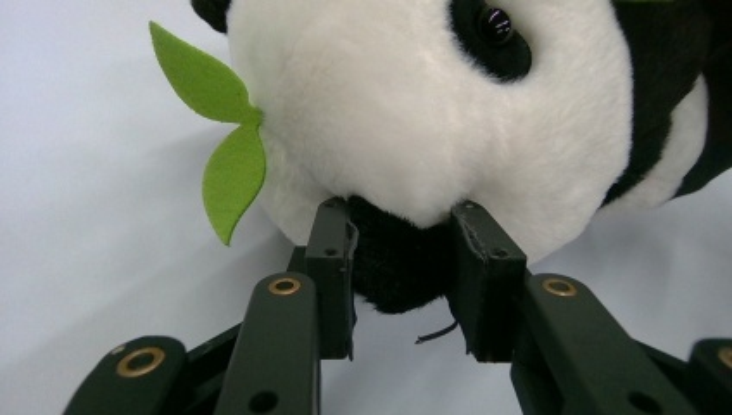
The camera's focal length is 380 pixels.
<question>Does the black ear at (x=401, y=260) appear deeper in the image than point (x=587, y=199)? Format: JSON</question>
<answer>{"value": false}</answer>
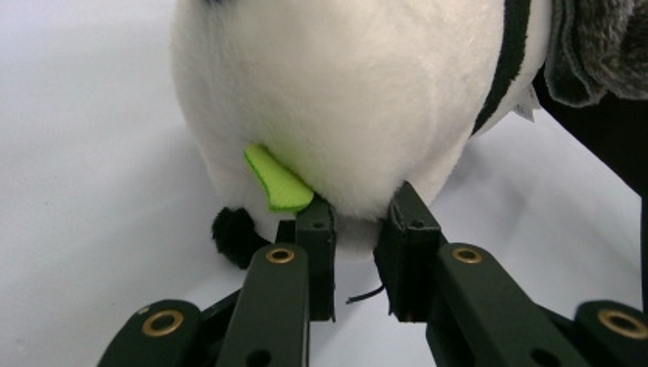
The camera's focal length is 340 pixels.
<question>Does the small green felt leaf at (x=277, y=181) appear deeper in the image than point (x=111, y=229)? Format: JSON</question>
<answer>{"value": false}</answer>
